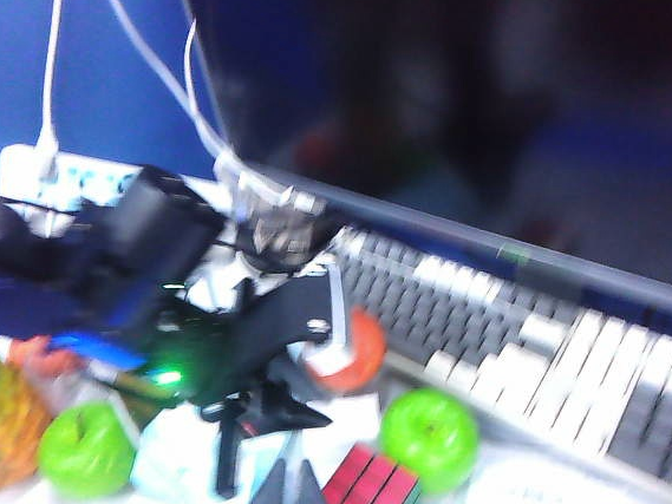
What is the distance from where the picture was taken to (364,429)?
0.499 metres

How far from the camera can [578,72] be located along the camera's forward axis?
303 mm

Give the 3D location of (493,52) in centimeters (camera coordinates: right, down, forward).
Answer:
(9.5, -12.1, 32.6)

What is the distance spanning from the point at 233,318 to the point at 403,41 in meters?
0.216

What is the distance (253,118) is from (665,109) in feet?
1.107

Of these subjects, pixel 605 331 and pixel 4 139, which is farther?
pixel 4 139

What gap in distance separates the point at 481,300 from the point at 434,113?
23.5 centimetres

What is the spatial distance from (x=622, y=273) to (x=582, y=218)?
4.7cm

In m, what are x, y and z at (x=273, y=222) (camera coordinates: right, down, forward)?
(-0.076, -0.036, 0.651)

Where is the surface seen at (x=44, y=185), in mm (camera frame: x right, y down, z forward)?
(-321, -73, 599)

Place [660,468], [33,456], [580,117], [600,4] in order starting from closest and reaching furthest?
[600,4], [580,117], [660,468], [33,456]

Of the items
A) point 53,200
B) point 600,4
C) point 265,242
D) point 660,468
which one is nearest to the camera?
point 600,4

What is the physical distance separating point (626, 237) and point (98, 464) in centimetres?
43.6

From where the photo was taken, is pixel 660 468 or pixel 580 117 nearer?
pixel 580 117

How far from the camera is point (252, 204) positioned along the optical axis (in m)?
0.674

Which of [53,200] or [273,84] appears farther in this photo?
[53,200]

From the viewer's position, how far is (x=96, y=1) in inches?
25.07

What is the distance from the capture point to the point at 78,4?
621 millimetres

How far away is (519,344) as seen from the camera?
19.66 inches

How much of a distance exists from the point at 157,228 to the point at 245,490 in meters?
0.253

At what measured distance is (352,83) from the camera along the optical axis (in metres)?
0.405

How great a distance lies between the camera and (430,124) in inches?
15.12

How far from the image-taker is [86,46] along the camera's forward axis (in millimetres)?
645
